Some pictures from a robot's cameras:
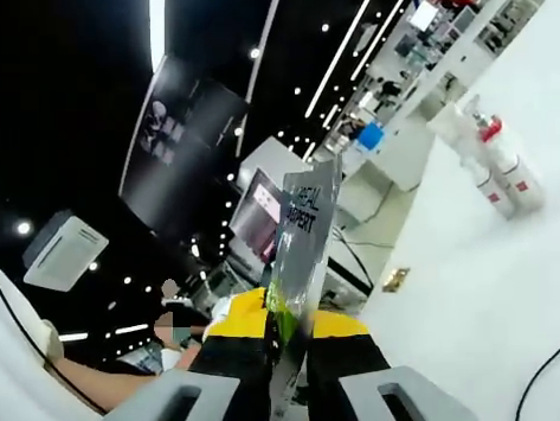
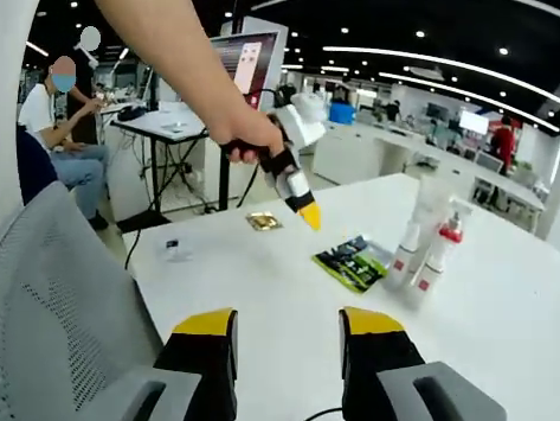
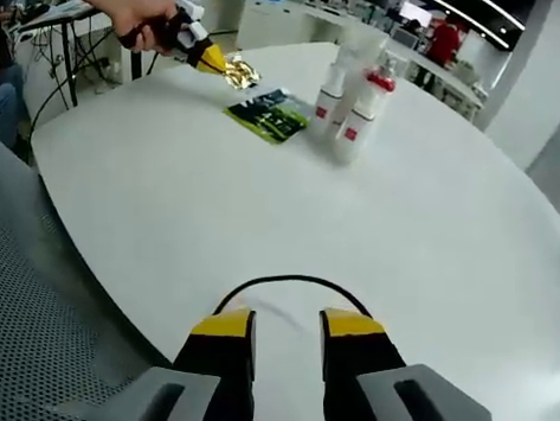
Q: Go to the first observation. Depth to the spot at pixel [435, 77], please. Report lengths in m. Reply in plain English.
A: From the lens, the spot at pixel [435, 77] is about 2.00 meters away.
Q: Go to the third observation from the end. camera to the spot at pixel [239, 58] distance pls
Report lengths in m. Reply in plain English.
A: Judging by eye, the spot at pixel [239, 58] is 2.70 meters from the camera.
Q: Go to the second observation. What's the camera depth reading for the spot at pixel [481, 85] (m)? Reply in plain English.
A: The camera's distance to the spot at pixel [481, 85] comes out to 3.75 meters.
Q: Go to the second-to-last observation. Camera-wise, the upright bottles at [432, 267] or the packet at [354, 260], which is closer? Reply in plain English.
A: Of the packet at [354, 260] and the upright bottles at [432, 267], the one nearer the lens is the upright bottles.
